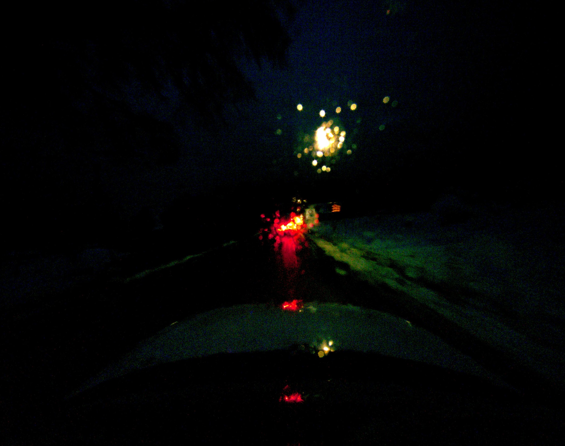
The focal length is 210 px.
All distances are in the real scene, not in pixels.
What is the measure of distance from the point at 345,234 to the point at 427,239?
37.7 ft

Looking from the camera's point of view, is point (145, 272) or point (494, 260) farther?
point (145, 272)

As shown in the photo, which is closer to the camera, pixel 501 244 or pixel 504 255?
pixel 504 255

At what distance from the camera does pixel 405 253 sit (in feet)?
35.7

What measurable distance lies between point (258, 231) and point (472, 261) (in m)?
39.8

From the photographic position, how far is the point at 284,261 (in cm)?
875

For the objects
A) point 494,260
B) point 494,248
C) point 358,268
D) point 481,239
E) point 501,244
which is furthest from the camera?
point 481,239

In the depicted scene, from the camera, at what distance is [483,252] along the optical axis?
9121 millimetres

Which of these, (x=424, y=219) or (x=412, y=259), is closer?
(x=412, y=259)

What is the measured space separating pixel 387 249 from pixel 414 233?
23.7 ft

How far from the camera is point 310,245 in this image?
28.9 meters

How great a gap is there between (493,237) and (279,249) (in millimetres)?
12304

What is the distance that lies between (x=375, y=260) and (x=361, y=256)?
0.97 m

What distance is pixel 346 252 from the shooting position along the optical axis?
9891 mm

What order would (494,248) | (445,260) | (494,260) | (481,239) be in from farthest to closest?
(481,239) > (494,248) > (445,260) > (494,260)

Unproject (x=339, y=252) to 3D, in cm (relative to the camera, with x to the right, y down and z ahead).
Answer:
(263, 149, 1045)

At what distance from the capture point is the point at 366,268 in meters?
6.89

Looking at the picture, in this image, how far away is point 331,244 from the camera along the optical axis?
548 inches

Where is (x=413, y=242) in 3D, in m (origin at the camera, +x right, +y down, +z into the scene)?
(8.19, 1.31, 13.61)

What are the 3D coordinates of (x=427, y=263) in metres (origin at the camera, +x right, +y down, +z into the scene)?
(5.42, 1.58, 8.10)

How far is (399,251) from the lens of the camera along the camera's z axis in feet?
37.7

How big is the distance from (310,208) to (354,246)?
15701mm

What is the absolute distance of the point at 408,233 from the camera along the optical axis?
18.6m
